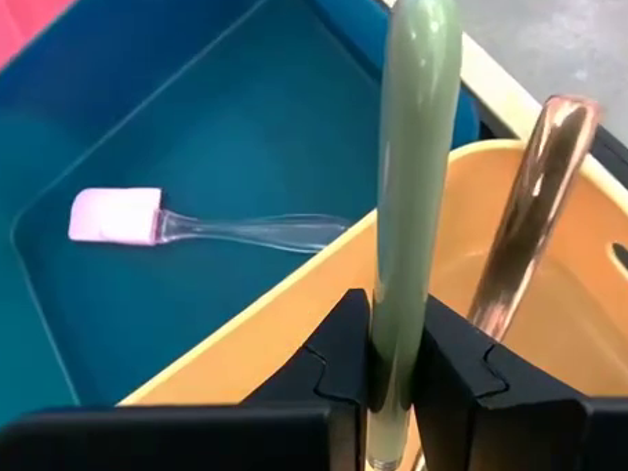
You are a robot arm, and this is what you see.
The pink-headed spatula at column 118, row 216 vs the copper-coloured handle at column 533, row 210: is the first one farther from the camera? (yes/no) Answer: yes
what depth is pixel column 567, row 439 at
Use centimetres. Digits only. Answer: 4.1
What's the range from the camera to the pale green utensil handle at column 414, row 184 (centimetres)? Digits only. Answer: 6.3
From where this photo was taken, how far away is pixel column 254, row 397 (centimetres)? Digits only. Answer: 6.2
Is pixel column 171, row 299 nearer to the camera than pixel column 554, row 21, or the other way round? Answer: pixel column 171, row 299
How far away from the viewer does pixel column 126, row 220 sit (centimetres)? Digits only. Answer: 25.6
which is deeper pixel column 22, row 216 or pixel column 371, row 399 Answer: pixel column 22, row 216
